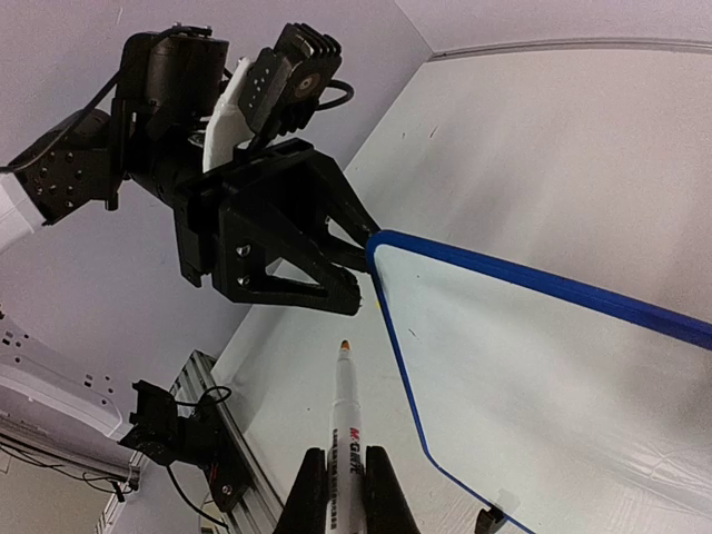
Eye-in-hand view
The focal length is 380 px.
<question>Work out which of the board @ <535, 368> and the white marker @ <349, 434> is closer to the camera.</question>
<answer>white marker</answer>
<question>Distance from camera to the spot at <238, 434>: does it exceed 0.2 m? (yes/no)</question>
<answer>Yes.</answer>
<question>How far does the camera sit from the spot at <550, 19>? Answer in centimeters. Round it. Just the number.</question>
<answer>45</answer>
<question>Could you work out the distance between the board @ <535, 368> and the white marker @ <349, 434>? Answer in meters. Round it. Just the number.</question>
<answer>0.08</answer>
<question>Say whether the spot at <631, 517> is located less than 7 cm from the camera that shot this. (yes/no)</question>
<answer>No.</answer>
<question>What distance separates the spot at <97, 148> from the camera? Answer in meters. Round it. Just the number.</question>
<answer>0.21</answer>
